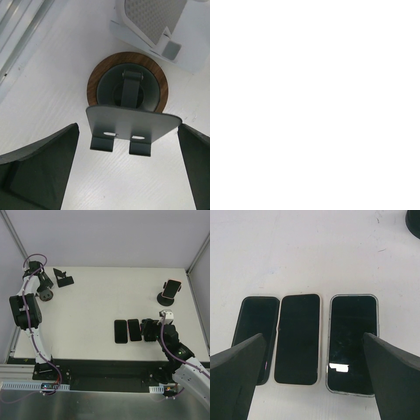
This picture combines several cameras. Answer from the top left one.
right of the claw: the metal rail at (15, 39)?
No.

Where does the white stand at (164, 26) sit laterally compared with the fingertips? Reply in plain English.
For the fingers to line up with the white stand at (164, 26), the hand should shift 2.5 centimeters right.

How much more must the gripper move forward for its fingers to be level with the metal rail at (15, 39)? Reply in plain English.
Along where the gripper points, the separation between its tips and the metal rail at (15, 39) is 9.3 centimeters.

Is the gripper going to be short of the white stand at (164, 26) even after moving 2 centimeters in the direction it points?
Yes.

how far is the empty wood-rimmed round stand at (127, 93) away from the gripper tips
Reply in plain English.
The distance from the fingertips to the empty wood-rimmed round stand at (127, 93) is 4.0 centimeters.

